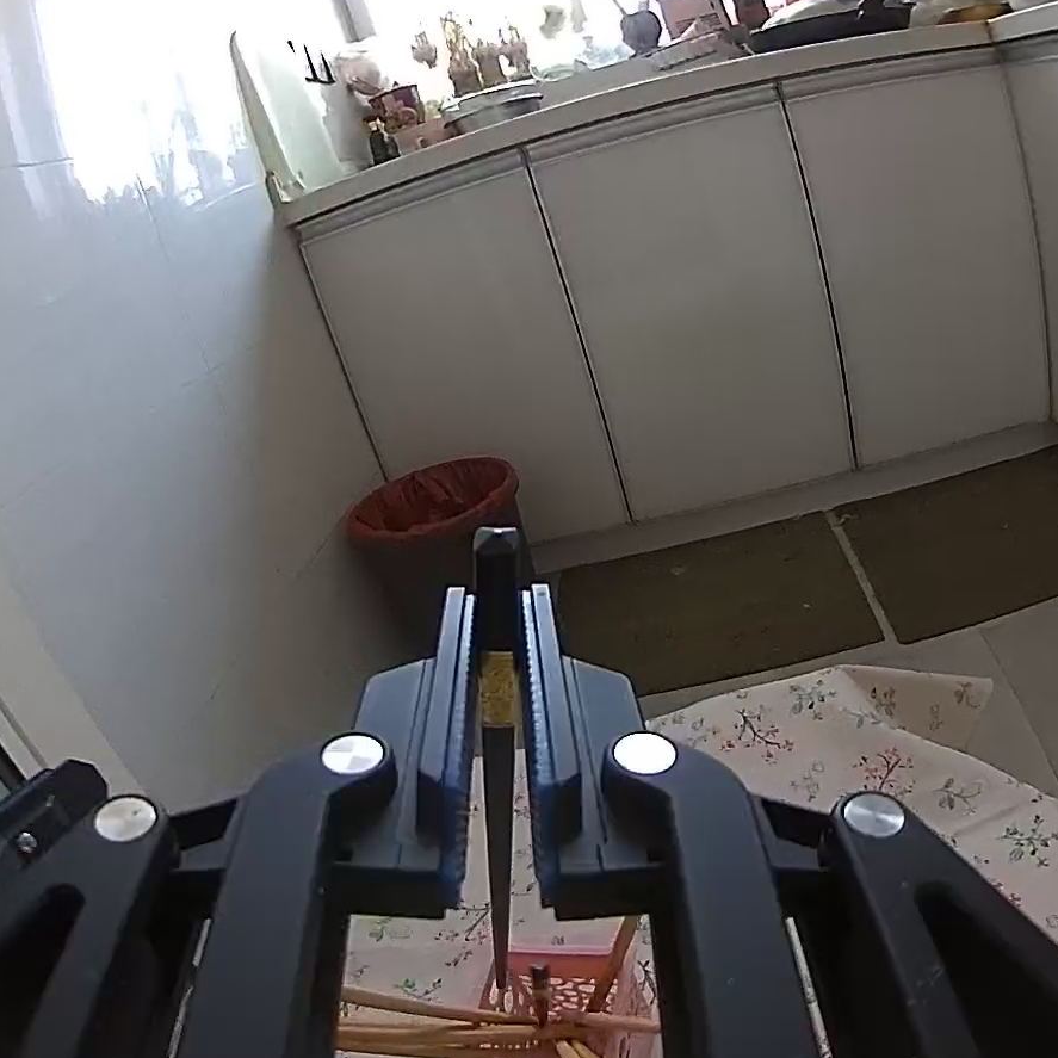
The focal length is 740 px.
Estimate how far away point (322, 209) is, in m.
1.116
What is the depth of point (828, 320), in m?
1.066
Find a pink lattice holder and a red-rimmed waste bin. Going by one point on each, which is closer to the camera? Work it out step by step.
Pink lattice holder: pixel (635, 1050), depth: about 27.0 cm
Red-rimmed waste bin: pixel (409, 544), depth: about 98.5 cm
Compare the depths: 27.0 < 98.5
Closer: pink lattice holder
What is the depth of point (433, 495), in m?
1.200
